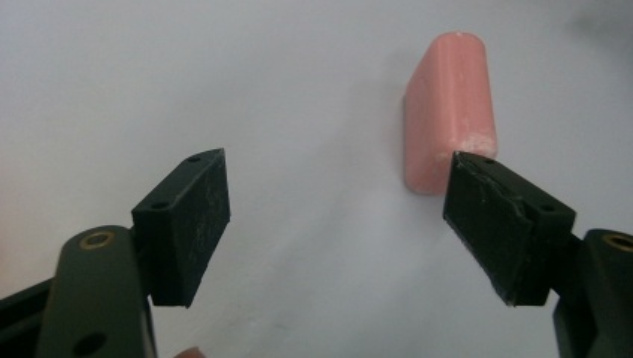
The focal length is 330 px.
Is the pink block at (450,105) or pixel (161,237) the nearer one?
pixel (161,237)
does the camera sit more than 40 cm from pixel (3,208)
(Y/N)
N
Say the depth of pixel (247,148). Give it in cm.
19.4 cm
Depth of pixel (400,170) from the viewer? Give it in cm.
19.8 cm
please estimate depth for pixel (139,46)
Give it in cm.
21.6 cm
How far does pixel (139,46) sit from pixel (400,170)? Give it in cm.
19.0 cm
